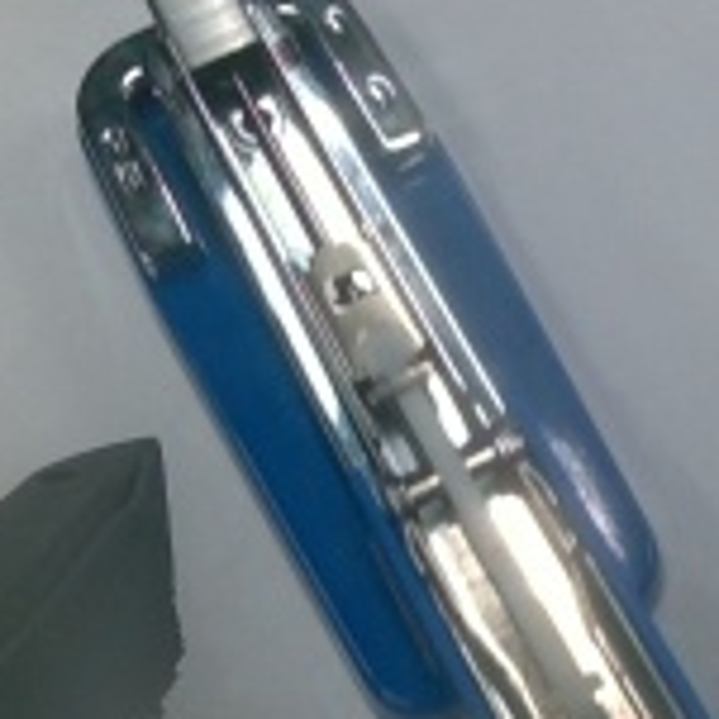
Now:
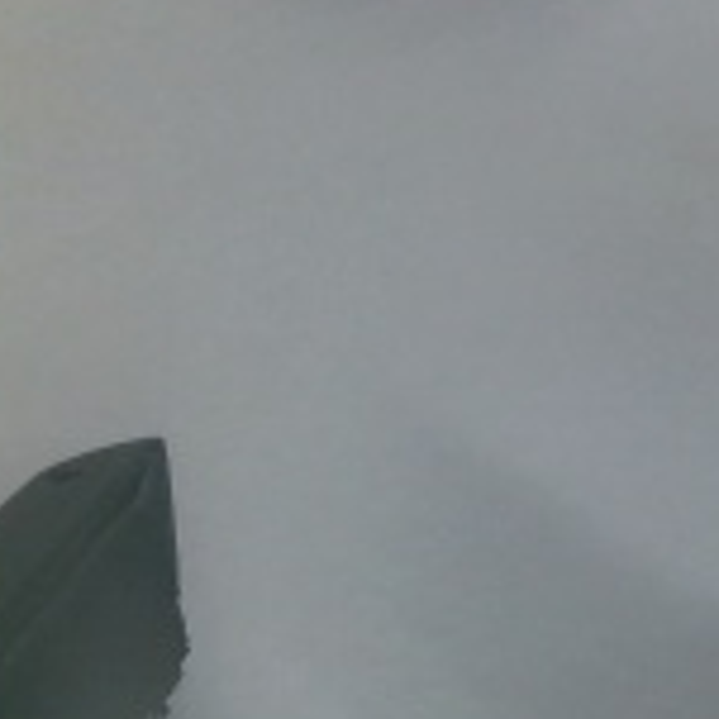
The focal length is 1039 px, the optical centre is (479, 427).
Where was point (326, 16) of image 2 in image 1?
hidden
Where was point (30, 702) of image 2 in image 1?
on the gripper
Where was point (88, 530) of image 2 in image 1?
on the gripper
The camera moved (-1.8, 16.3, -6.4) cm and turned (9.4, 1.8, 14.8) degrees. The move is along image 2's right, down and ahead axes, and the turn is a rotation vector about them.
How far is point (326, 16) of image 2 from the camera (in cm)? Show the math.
Same point in image 1: hidden, so can't triangulate
Estimated depth ≈ 21.0 cm
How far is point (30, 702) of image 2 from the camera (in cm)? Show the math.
Same point in image 1: it moves with the camera, so can't triangulate
Estimated depth ≈ 6.8 cm
